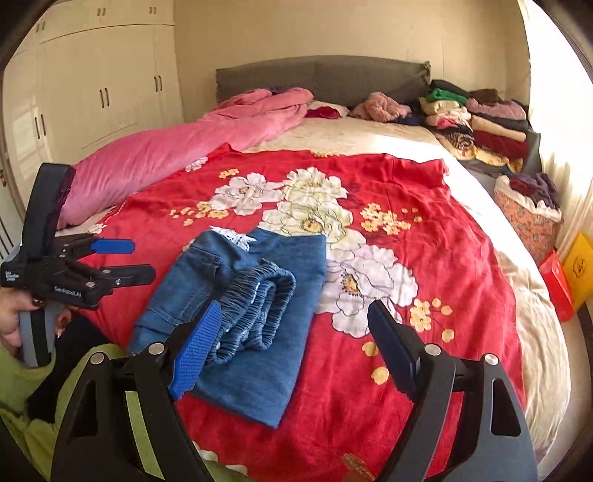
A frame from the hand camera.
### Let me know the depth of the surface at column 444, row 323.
0.204 m, roughly.

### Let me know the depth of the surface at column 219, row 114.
1.124 m, roughly.

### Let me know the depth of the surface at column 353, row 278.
0.267 m, roughly.

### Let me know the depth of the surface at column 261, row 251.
0.289 m, roughly.

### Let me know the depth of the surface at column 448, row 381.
0.051 m, roughly.

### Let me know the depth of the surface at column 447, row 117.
1.137 m, roughly.

